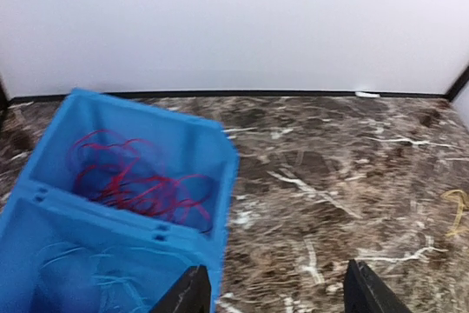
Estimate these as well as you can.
remaining fingertip advance to the blue bin near <227, 172> (cm) ... 26
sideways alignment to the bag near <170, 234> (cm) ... not found
